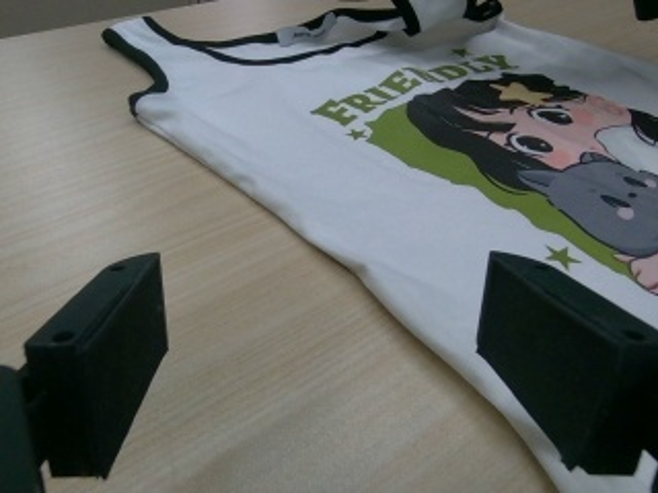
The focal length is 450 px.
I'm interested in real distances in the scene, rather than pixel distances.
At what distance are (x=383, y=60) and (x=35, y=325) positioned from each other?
0.981ft

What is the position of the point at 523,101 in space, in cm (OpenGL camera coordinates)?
(12.3, 9.3, -29.6)

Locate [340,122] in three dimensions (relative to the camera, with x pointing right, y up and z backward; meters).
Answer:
(0.006, 0.074, -0.267)

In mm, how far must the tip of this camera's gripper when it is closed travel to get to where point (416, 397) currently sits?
52

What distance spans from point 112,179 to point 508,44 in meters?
0.338

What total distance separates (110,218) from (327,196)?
0.101 m

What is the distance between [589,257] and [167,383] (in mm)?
165

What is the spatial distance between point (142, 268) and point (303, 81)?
257 millimetres

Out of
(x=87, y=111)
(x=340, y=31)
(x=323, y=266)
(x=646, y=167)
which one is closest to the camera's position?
(x=323, y=266)

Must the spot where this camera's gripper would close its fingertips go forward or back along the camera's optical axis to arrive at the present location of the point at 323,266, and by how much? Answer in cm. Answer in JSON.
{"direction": "forward", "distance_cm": 6.5}

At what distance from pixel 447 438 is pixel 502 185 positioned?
0.135 metres

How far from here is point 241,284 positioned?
169 millimetres

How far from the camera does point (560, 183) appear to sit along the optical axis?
0.225 metres

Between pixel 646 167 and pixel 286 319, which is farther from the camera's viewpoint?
pixel 646 167

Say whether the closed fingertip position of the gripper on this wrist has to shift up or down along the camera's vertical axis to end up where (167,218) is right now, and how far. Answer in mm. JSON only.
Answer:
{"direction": "up", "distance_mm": 20}

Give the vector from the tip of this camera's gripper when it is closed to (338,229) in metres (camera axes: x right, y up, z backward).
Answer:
(0.005, 0.015, -0.077)

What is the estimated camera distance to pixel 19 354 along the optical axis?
0.459 ft

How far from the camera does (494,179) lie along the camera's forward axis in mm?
226

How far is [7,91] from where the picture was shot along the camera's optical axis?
297 millimetres

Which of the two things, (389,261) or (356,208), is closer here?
(389,261)

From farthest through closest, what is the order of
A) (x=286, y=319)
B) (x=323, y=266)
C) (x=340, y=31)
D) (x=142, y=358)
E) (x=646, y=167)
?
(x=340, y=31)
(x=646, y=167)
(x=323, y=266)
(x=286, y=319)
(x=142, y=358)

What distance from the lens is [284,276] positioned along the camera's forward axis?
6.82 inches

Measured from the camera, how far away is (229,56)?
34.7 cm

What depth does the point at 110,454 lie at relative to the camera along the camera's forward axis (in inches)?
2.71

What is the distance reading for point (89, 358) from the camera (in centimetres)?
6.2

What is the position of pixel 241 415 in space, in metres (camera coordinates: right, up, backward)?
(-0.026, -0.050, -0.129)

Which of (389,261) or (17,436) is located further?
(389,261)
